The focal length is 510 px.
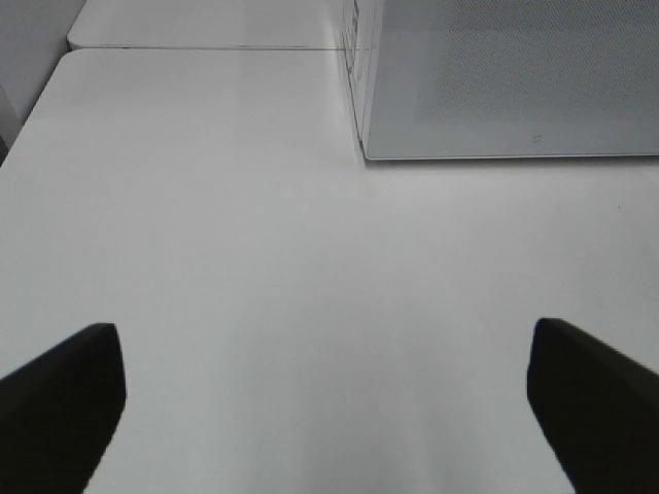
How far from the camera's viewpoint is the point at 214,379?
1.177 ft

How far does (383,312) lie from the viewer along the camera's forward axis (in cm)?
40.1

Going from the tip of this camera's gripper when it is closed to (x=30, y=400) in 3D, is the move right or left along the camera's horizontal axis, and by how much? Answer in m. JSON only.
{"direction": "left", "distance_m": 0.049}

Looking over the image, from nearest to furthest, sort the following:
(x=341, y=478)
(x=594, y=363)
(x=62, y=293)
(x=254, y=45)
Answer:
(x=594, y=363)
(x=341, y=478)
(x=62, y=293)
(x=254, y=45)

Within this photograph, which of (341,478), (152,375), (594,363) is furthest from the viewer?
(152,375)

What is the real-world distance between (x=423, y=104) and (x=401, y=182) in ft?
0.267

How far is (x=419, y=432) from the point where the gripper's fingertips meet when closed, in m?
0.248

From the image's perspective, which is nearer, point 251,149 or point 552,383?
point 552,383

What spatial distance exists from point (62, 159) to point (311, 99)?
0.276m

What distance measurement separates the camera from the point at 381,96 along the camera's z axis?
45.2 centimetres

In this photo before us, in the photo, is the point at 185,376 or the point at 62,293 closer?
the point at 185,376

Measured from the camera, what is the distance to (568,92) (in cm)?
46.3

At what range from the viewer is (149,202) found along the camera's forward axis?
0.481m

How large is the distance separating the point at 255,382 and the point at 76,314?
0.500ft

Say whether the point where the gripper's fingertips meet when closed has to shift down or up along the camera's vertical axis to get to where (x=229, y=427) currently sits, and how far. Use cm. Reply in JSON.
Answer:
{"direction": "down", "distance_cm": 10.2}

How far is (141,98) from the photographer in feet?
1.954

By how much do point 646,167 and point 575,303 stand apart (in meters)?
0.210

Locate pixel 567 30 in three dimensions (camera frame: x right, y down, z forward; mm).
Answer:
(196, -159, 419)

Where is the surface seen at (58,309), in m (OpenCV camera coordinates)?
(-0.208, 0.066, 0.397)

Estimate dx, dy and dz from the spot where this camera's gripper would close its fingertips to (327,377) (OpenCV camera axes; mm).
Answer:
(0, 77, 240)

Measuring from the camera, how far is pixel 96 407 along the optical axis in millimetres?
107

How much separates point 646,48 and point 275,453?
1.438ft

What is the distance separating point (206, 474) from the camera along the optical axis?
1.033ft

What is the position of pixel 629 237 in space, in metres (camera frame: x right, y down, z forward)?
(0.273, 0.011, 0.463)

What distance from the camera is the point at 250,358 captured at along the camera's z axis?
370mm

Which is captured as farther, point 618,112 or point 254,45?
point 254,45

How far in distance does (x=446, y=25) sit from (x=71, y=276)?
365 mm
